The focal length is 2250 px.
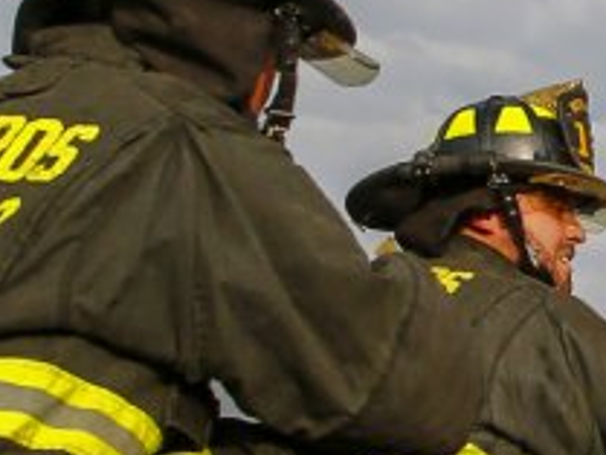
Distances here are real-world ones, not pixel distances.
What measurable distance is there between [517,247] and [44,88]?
2.00 metres

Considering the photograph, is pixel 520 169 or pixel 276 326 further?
pixel 520 169

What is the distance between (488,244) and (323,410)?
201 centimetres

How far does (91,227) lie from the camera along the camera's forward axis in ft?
7.84

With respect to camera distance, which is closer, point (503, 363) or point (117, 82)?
point (117, 82)

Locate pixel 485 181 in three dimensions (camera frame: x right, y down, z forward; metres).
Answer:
(0.36, -0.09, 4.47)

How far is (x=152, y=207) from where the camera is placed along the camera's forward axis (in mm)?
2422

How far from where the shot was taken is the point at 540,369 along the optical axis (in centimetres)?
403

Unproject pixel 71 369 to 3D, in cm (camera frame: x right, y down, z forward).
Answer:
(-25, 15, 237)

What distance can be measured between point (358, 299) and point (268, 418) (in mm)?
166

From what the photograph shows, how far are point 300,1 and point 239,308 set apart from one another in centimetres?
49

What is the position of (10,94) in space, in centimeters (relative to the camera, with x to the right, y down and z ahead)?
(-34, -15, 263)

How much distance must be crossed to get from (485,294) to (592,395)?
0.32m

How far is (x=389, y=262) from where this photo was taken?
106 inches

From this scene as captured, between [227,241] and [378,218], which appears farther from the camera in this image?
[378,218]

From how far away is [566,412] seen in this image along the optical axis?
4.00 meters

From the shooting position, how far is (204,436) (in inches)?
99.2

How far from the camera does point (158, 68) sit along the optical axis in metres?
2.69

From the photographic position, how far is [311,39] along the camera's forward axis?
2963 millimetres

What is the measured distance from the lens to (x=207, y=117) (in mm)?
2542

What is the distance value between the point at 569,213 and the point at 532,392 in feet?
2.15
